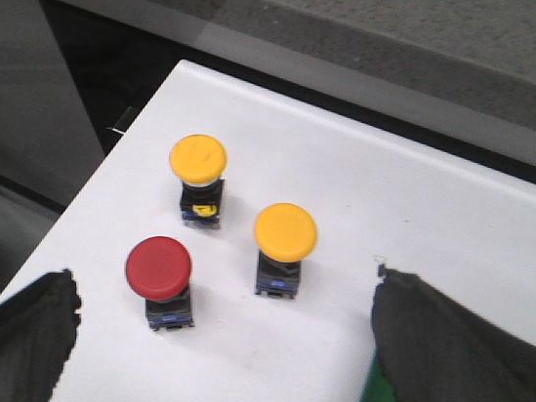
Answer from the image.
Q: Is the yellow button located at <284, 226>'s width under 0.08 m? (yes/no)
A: yes
